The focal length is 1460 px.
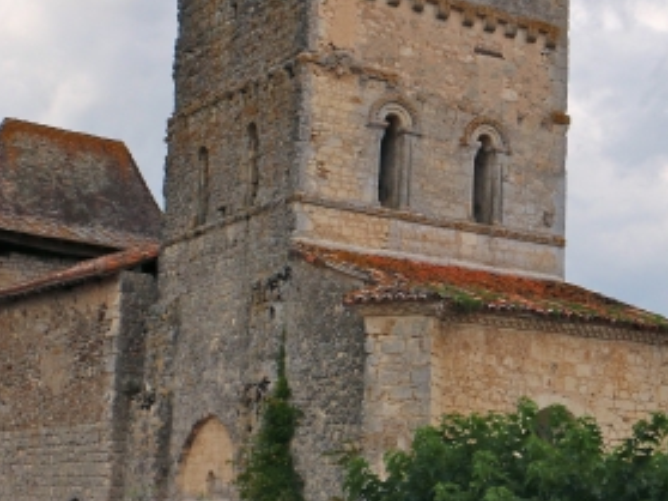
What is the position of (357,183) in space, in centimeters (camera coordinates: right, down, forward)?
(37, -101, 2209)

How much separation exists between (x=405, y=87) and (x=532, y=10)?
9.56ft

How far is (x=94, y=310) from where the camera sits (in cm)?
2600

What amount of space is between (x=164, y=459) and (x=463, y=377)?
644 centimetres

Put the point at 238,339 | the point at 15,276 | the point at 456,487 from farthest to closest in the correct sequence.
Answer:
1. the point at 15,276
2. the point at 238,339
3. the point at 456,487

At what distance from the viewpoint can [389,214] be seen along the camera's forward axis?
22.2 m

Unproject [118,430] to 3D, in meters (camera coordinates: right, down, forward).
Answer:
(-3.55, 2.98, 24.82)

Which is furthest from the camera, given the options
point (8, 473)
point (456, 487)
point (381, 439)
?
point (8, 473)

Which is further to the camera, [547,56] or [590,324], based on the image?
[547,56]

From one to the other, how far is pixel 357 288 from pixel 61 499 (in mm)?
9166

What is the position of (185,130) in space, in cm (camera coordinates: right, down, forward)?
(-249, -203, 2507)

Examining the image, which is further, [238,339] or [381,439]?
[238,339]

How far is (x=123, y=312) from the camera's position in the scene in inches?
988

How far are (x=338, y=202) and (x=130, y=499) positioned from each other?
6.42 m

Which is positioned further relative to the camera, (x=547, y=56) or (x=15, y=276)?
(x=15, y=276)

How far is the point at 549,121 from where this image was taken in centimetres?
2398

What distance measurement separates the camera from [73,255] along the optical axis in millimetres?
34824

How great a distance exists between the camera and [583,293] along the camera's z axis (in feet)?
74.2

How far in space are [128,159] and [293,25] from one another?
1640cm

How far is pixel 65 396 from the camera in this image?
87.0ft

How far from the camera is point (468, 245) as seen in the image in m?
22.9

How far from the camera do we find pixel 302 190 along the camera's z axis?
2145 centimetres

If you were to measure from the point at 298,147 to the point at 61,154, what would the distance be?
16.4 metres
